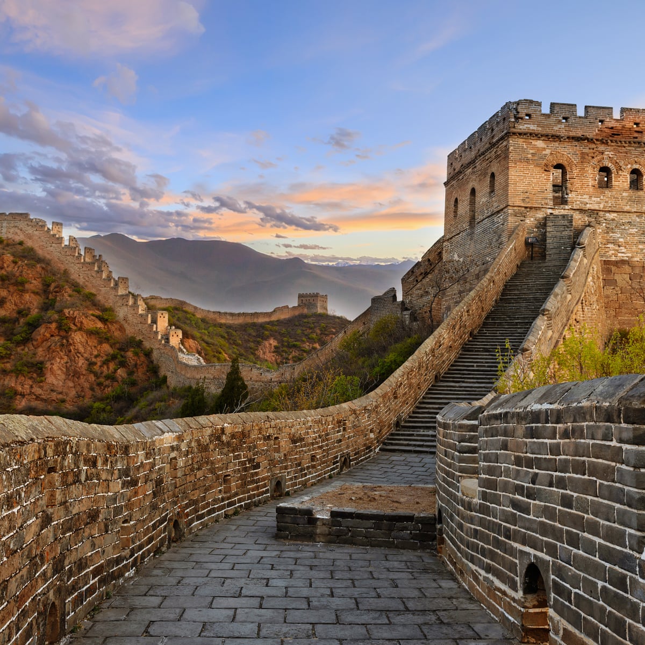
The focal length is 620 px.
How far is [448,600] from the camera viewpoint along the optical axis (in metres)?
5.14

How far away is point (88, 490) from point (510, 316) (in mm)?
15292

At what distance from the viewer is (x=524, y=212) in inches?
840

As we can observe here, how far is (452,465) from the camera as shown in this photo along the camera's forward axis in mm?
6223

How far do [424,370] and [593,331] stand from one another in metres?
5.91

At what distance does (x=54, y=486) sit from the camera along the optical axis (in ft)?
13.3

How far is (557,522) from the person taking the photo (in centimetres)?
384

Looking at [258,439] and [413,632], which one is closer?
[413,632]

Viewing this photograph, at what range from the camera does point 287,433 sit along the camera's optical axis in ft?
32.1

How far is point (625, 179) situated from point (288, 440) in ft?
58.4

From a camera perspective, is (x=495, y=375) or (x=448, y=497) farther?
(x=495, y=375)

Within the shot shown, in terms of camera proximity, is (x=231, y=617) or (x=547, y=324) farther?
(x=547, y=324)

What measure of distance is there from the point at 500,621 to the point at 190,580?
2.61 m

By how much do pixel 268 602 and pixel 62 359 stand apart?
40106mm

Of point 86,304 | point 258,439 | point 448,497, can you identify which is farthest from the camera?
point 86,304

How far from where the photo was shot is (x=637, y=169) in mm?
21938

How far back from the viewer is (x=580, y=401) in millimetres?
3576

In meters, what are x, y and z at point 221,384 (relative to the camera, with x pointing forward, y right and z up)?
(36.84, -5.99, -3.69)

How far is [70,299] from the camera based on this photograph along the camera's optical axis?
4531 cm

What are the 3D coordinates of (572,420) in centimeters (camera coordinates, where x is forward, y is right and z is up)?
(364, 147, -57)

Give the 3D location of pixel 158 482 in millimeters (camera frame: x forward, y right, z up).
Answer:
(6266, -1654, -1621)

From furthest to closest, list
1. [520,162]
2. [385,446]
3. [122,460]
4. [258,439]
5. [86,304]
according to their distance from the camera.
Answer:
1. [86,304]
2. [520,162]
3. [385,446]
4. [258,439]
5. [122,460]

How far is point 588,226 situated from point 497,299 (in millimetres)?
4757
